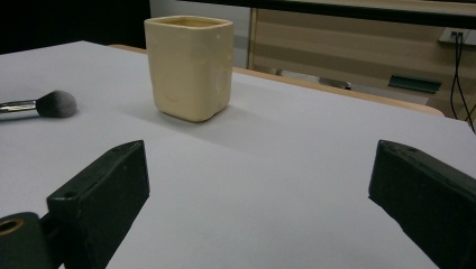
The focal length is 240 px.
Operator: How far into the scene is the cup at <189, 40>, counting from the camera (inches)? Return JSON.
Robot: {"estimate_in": 9.4}
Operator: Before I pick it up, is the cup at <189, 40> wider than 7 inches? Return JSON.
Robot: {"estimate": false}
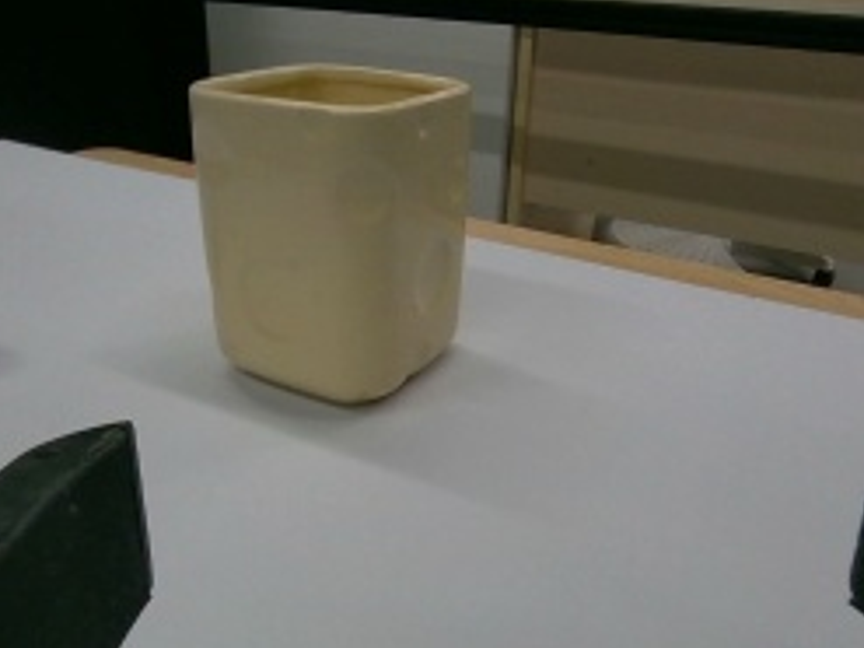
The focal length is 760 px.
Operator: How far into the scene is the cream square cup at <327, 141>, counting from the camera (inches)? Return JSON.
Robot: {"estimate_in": 9.2}
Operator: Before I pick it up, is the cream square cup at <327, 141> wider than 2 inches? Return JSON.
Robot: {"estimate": true}
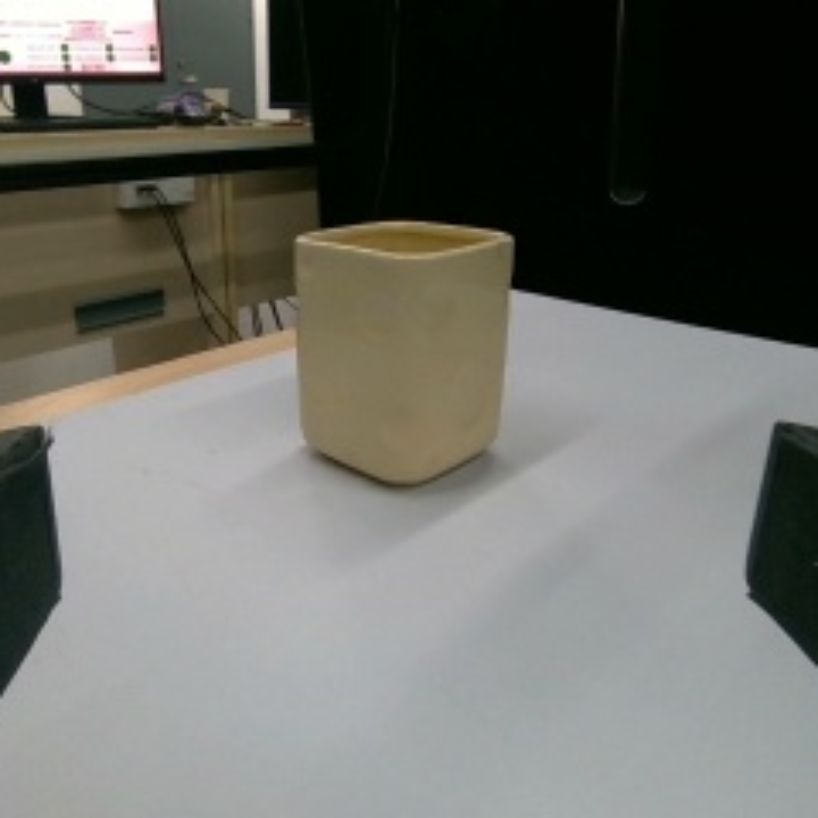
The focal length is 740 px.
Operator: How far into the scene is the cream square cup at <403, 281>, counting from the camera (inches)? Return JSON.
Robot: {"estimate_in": 11.9}
